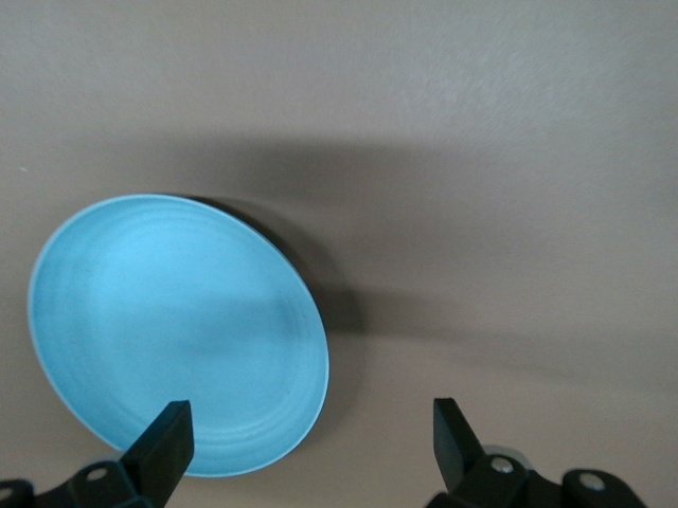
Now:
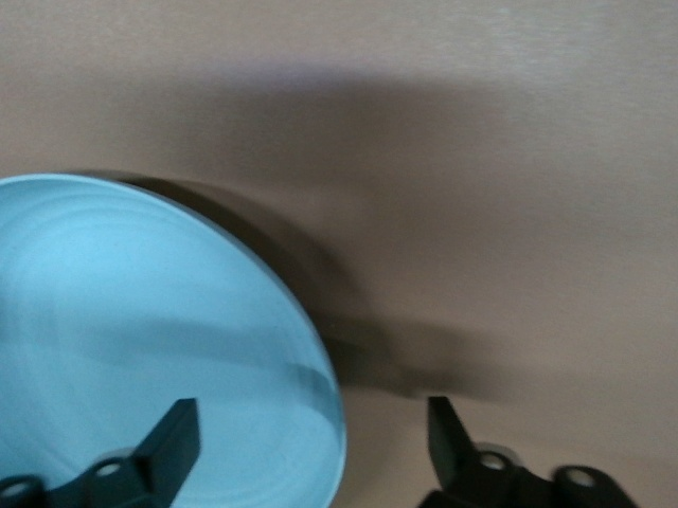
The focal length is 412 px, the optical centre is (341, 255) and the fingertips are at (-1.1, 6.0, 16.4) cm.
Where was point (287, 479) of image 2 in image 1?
[289, 408]
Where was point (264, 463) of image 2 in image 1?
[273, 397]
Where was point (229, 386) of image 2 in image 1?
[250, 343]
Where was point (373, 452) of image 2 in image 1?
[353, 382]
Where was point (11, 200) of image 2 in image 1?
[106, 214]
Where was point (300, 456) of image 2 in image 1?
[299, 389]
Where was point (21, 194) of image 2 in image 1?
[115, 209]
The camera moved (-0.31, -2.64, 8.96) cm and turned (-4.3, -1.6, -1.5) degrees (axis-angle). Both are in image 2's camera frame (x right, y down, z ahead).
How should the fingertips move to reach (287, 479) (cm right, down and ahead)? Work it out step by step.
In image 1: (289, 408)
Lens distortion: small
Without the rotation = (289, 408) rotated by (4.3, 1.6, 1.5) degrees = (298, 372)
Shift in y = 372 - 479 = -107 px
Pixels from centre = 372 - 255 = 117 px
Depth = (focal length * move down - pixels from centre * move ahead) / shift = (412 * (-2.64) - 117 * 8.96) / (-107) = (-1087.68 - 1048.32) / (-107) = -2136 / (-107) = 20.0 cm
Right of the camera = (x - centre x) * depth / focal length = (287 - 341) * 20.0 / 412 = -2.6 cm
Down from the camera = (y - centre y) * depth / focal length = (479 - 255) * 20.0 / 412 = 10.9 cm
From the fingertips = (right, down, depth) - fingertips = (-2.6, 10.9, 20.0) - (-1.1, 6.0, 16.4) = (-1.5, 4.9, 3.6) cm
Is that point where the fingertips would close? no
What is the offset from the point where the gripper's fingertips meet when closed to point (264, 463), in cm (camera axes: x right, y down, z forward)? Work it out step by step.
In image 1: (273, 397)
Lens distortion: small
Without the rotation = (273, 397) rotated by (4.3, 1.6, 1.5) degrees = (283, 361)
Shift in y = 361 - 463 = -102 px
Pixels from centre = 361 - 255 = 106 px
Depth = (focal length * move down - pixels from centre * move ahead) / shift = (412 * (-2.64) - 106 * 8.96) / (-102) = (-1087.68 - 949.76) / (-102) = -2037.44 / (-102) = 20.0 cm
Right of the camera = (x - centre x) * depth / focal length = (264 - 341) * 20.0 / 412 = -3.7 cm
Down from the camera = (y - centre y) * depth / focal length = (463 - 255) * 20.0 / 412 = 10.1 cm
From the fingertips = (right, down, depth) - fingertips = (-3.7, 10.1, 20.0) - (-1.1, 6.0, 16.4) = (-2.6, 4.1, 3.6) cm
Is that point where the fingertips would close? no
